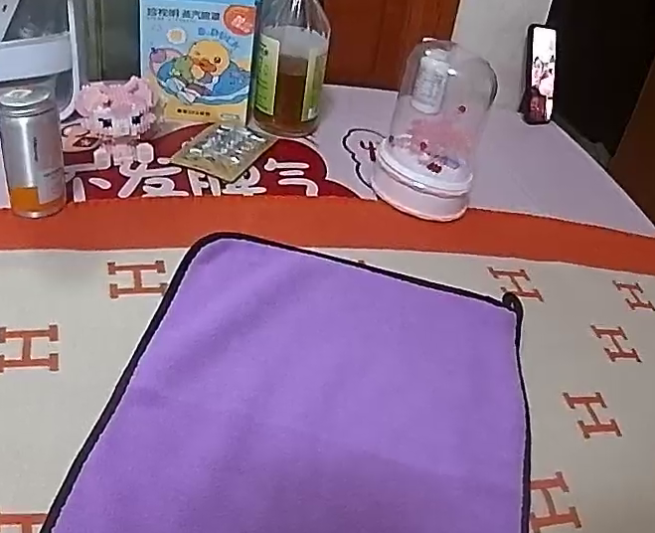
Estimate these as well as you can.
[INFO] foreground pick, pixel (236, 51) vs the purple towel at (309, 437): purple towel at (309, 437)
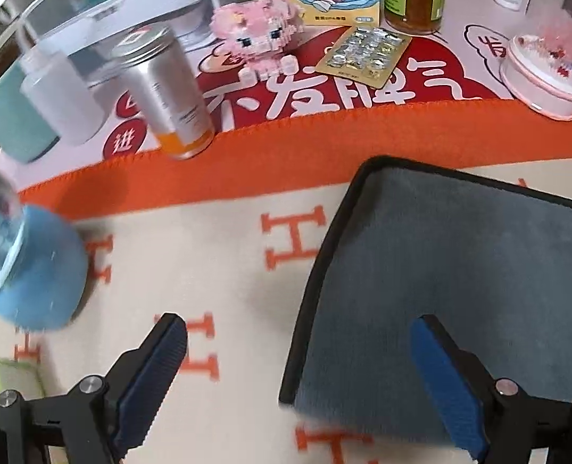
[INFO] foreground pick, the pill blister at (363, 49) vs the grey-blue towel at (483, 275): grey-blue towel
